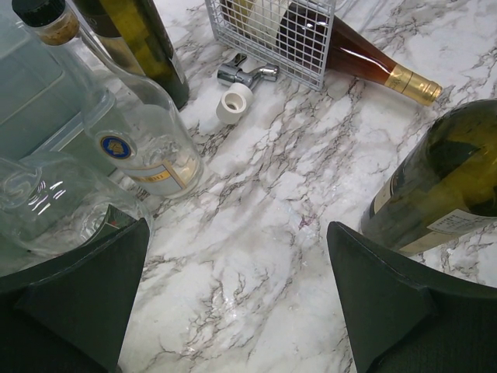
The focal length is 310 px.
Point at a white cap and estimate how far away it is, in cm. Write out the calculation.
Location: (237, 99)
Edges: (219, 120), (248, 87)
Span in pixels = sqrt((248 - 219)^2 + (120 - 87)^2) = 44 px
Actual span: about 5.9 cm
Distance = focal length * actual span / span in pixels = 310 * 5.9 / 44 = 41.6 cm
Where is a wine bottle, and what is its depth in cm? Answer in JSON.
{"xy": [439, 196], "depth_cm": 19.5}
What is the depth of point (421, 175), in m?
0.202
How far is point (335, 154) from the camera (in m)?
0.402
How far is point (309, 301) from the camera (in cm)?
34.0
